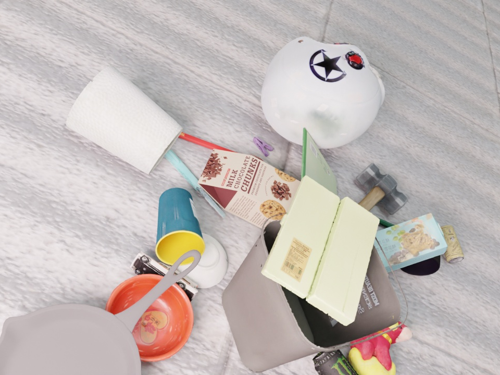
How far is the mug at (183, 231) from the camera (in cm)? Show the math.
Edges: (172, 187), (172, 264)
Real size ≈ 12.8 cm
Apparent size = 264 − 187 = 77 px
Focal length ≈ 480 px
Depth = focal length × real size ÷ apparent size = 480 × 12.8 ÷ 77 = 79.8 cm
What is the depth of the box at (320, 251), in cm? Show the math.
Edges: (348, 197), (299, 297)
Real size ≈ 15.2 cm
Apparent size = √((348 − 299)² + (297 − 197)²) = 111 px
Depth = focal length × real size ÷ apparent size = 480 × 15.2 ÷ 111 = 65.7 cm
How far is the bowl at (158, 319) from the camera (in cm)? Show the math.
Edges: (127, 278), (178, 351)
Real size ≈ 13.2 cm
Apparent size = √((178 − 127)² + (351 − 278)²) = 89 px
Depth = focal length × real size ÷ apparent size = 480 × 13.2 ÷ 89 = 71.2 cm
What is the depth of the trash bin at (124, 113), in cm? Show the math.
Edges: (82, 90), (164, 154)
Real size ≈ 18.4 cm
Apparent size = √((164 − 82)² + (154 − 90)²) = 104 px
Depth = focal length × real size ÷ apparent size = 480 × 18.4 ÷ 104 = 84.9 cm
